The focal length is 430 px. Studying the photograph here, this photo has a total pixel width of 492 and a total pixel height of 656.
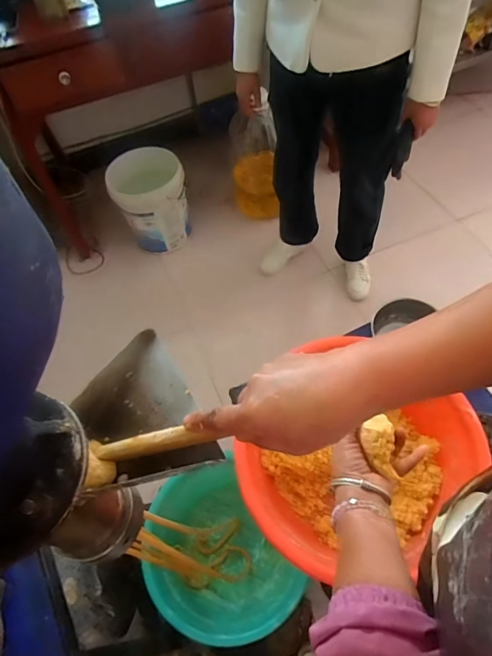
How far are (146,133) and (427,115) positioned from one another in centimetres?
149.3

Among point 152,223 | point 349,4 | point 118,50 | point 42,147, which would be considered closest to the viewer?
point 349,4

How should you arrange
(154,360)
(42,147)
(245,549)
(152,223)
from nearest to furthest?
(154,360), (245,549), (152,223), (42,147)

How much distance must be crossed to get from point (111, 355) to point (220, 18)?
3.688ft

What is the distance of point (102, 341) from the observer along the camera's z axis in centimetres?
153.4

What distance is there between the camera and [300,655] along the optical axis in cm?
105.8

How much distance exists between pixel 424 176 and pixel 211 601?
5.931ft

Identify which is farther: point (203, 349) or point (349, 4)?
point (203, 349)

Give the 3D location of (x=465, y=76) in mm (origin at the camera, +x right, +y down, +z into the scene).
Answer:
(1086, -1241, 2126)

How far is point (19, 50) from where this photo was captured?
46.94 inches

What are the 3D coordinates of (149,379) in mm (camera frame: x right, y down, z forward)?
(-100, 54, 449)

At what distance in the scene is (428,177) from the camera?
6.205ft

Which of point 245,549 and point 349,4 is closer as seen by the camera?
point 349,4

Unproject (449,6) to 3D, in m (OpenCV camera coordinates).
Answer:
(0.420, -0.664, 0.888)

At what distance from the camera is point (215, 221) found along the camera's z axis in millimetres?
1886

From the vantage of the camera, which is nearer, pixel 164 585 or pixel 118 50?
pixel 164 585

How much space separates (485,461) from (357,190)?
0.836m

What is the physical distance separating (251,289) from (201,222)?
40.7 centimetres

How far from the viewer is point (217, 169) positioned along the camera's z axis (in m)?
2.115

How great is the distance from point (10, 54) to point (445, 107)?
1.987m

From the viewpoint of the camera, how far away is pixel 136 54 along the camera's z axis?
1353 mm

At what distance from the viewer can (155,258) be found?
5.782 ft

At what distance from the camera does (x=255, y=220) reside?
1.896 metres
